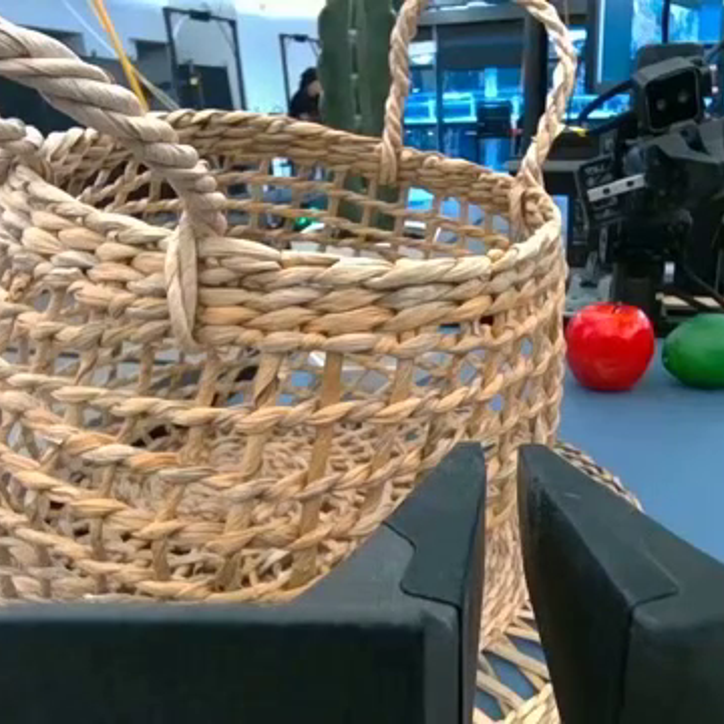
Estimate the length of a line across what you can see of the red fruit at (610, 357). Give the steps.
Real span ≈ 7.8 cm
Edge pixels: (610, 304), (610, 391)
Span in pixels = 391 - 304 = 87 px
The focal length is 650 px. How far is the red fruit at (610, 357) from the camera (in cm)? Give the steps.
Depth = focal length · real span / span in pixels = 650 · 7.8 / 87 = 58.3 cm
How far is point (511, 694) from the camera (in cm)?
28.5
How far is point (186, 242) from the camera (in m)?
0.154
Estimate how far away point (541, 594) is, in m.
0.092
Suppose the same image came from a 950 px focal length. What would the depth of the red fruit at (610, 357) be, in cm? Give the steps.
Depth = focal length · real span / span in pixels = 950 · 7.8 / 87 = 85.2 cm
